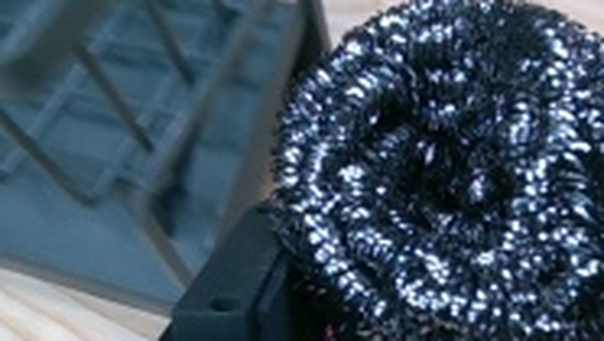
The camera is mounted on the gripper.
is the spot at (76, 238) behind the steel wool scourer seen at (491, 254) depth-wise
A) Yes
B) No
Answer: A
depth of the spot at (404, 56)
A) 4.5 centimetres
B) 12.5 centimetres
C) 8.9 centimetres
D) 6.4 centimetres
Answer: C
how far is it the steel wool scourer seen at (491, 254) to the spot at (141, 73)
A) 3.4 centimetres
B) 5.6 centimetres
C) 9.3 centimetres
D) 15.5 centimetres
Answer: D
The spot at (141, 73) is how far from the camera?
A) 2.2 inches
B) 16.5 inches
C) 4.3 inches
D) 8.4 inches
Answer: D
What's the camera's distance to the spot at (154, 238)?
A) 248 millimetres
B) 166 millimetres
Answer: B
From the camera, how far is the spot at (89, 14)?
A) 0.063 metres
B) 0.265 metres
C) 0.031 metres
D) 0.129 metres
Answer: D
